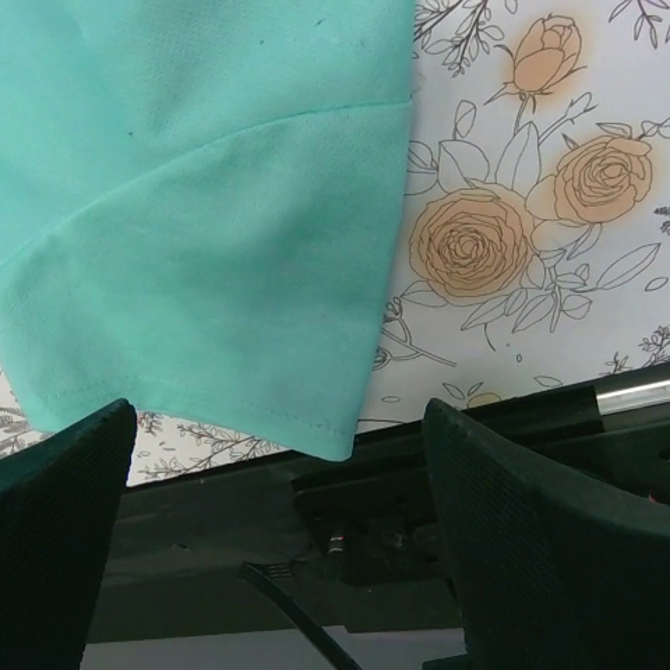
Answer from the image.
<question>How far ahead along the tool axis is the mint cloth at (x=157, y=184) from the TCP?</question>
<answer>About 79 millimetres.</answer>
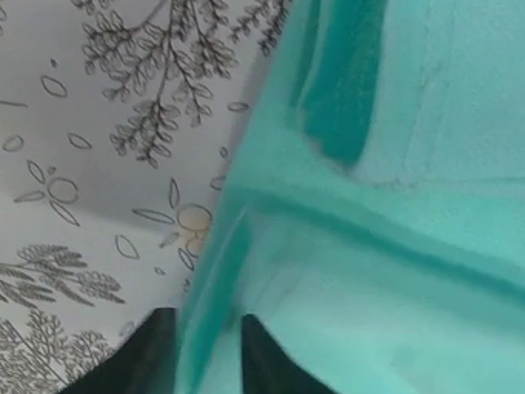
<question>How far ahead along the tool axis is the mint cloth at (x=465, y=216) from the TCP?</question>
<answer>About 26 millimetres.</answer>
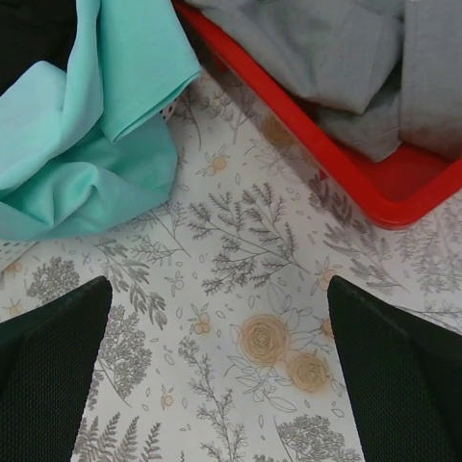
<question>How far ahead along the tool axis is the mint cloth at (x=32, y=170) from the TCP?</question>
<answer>About 80 millimetres.</answer>
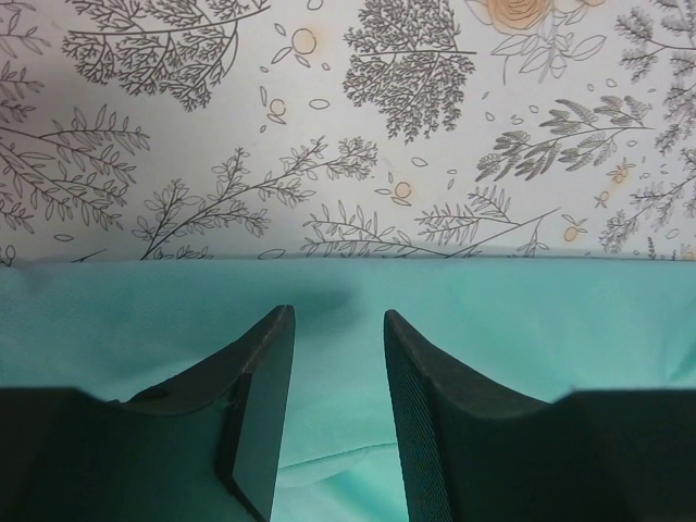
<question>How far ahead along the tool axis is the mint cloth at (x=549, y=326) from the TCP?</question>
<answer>About 45 millimetres.</answer>
